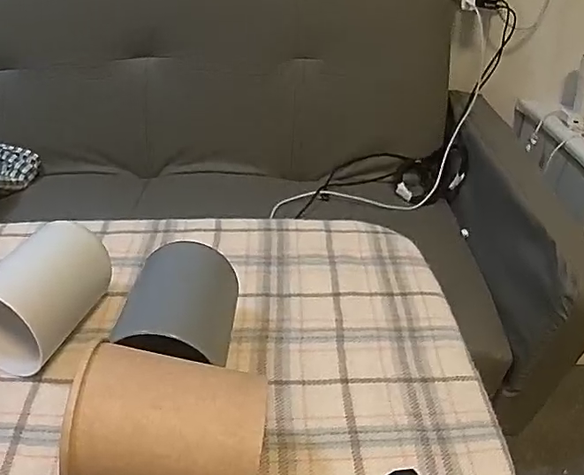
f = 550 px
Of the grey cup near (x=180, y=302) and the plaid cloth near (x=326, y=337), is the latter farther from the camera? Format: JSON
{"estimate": true}
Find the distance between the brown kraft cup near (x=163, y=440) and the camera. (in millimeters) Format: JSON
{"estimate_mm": 214}
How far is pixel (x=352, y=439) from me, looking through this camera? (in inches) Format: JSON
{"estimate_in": 12.1}
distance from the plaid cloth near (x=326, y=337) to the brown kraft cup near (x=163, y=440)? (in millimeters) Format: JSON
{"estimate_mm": 186}
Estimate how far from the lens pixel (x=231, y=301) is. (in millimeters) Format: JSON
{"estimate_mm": 333}
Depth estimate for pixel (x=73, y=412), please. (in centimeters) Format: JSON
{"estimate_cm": 20.7}
